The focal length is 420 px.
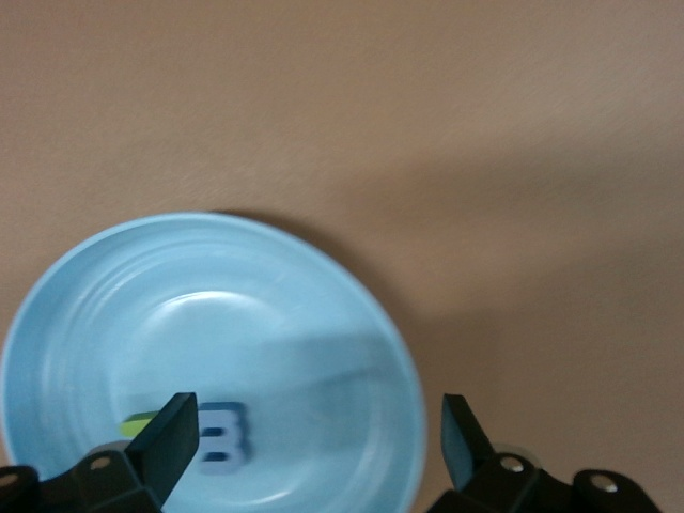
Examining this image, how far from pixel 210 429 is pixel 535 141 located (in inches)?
8.23

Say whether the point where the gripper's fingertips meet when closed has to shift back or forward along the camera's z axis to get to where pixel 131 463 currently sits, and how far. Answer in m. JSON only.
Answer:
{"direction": "back", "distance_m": 0.054}

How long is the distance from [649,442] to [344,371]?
0.507 ft

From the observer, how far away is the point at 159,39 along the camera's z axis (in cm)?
18.9

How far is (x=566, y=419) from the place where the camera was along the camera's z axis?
20.4cm

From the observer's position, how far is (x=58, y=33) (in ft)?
0.631

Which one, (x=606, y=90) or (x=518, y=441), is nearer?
(x=606, y=90)

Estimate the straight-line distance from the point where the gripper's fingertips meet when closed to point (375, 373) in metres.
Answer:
0.041

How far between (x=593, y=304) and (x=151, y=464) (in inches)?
7.57

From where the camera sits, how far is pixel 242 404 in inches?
8.32

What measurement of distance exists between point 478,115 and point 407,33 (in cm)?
4.8

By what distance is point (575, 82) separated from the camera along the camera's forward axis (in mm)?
179

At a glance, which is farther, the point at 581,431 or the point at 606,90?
the point at 581,431

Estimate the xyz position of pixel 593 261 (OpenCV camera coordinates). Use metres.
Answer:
(0.115, 0.000, 0.191)

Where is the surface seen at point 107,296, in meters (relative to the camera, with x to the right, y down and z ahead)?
(-0.118, 0.018, 0.204)

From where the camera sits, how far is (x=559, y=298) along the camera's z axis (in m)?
0.195

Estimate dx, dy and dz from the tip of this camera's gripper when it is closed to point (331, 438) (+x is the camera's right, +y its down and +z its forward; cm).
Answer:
(0.3, 2.8, 4.5)

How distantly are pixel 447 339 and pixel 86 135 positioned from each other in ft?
0.661

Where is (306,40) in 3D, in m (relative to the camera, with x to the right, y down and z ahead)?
(-0.018, -0.099, 0.185)

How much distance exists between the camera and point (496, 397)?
20.4cm

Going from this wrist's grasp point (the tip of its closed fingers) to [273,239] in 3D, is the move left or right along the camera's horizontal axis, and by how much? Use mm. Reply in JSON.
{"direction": "left", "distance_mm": 21}

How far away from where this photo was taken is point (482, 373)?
20.3 cm

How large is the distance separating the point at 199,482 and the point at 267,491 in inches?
1.49

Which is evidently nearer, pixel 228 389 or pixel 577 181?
pixel 577 181

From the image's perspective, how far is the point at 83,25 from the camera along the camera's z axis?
0.626 ft
